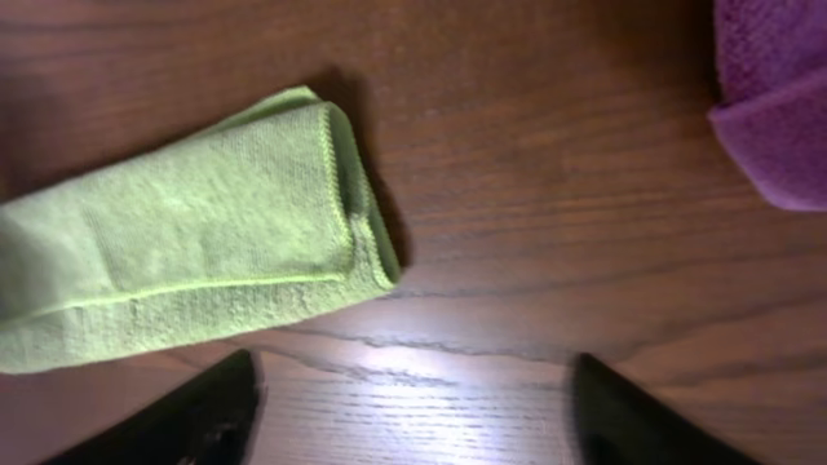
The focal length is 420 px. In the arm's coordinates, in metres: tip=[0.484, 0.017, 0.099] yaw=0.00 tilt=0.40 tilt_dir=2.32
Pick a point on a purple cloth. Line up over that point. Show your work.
Purple cloth: at (768, 118)
Spot straight below the gripper: (474, 274)
Gap right in the image ≈ 0.094 m
Gap up in the image ≈ 0.065 m
Image right, in the arm's axes = (cos(yaw), sin(yaw)) = (cos(0.00), sin(0.00)) = (1.000, 0.000)
Image up, in the arm's axes = (-sin(yaw), cos(yaw)) = (0.000, 1.000)
Move = gap right × image right + gap up × image up = 0.094 × (1.000, 0.000) + 0.065 × (0.000, 1.000) = (0.094, 0.065) m
Goal = tip + move = (0.484, 0.017) + (0.094, 0.065) = (0.578, 0.082) m
Distance to move = √(0.094² + 0.065²) = 0.114 m
Lined up to begin with (within 0.02 m)? 0.114 ≥ 0.02, so no
